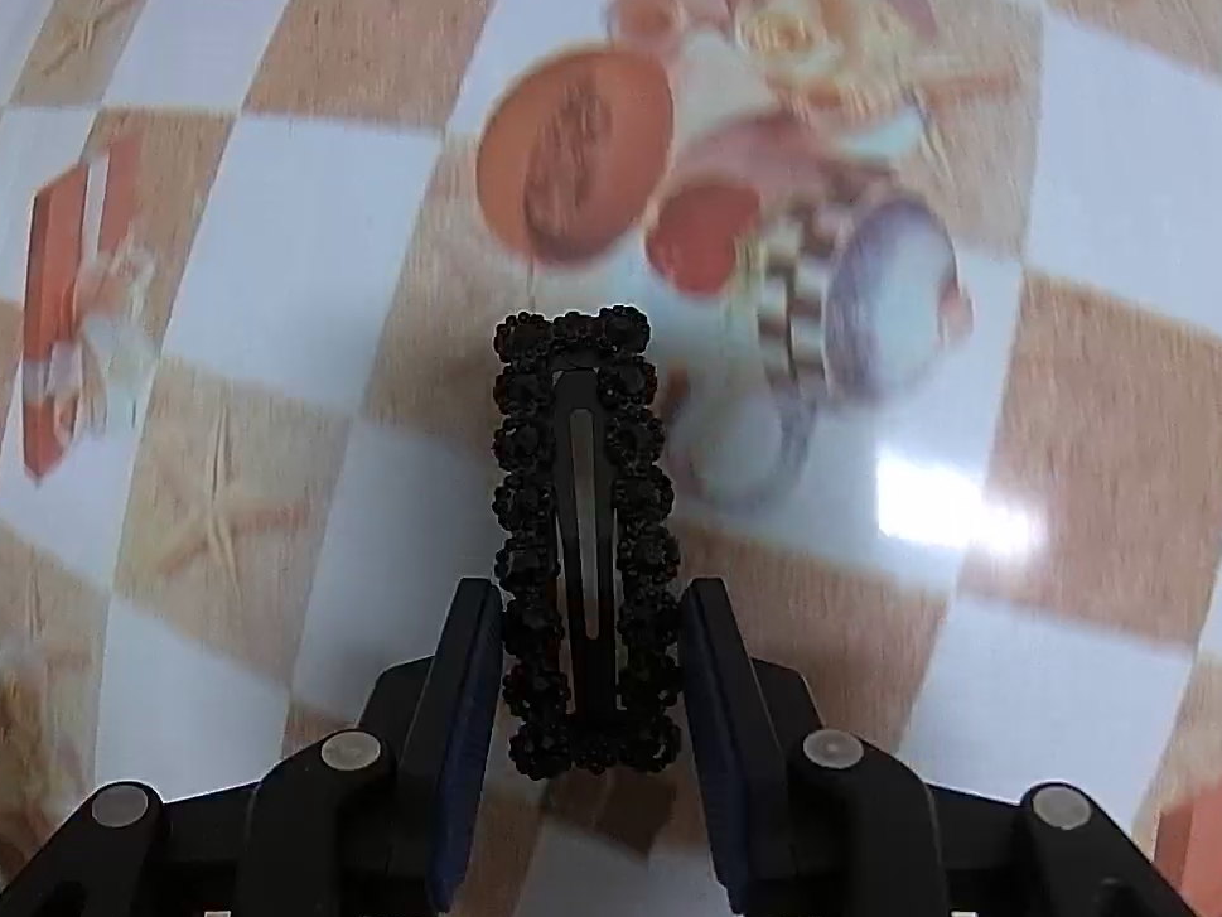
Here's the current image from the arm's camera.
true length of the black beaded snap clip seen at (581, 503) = 0.075 metres
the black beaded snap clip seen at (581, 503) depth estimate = 0.115 metres
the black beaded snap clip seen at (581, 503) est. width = 0.026 metres
